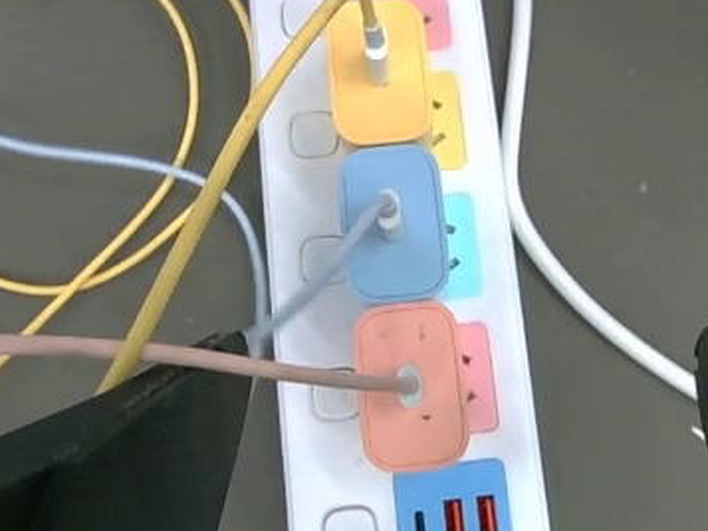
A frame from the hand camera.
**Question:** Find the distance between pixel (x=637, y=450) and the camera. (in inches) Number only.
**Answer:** 10.1

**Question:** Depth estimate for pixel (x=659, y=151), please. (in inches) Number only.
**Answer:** 10.7

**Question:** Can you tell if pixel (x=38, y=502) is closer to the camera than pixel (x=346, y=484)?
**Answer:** Yes.

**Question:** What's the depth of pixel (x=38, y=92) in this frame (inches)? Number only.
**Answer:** 11.8

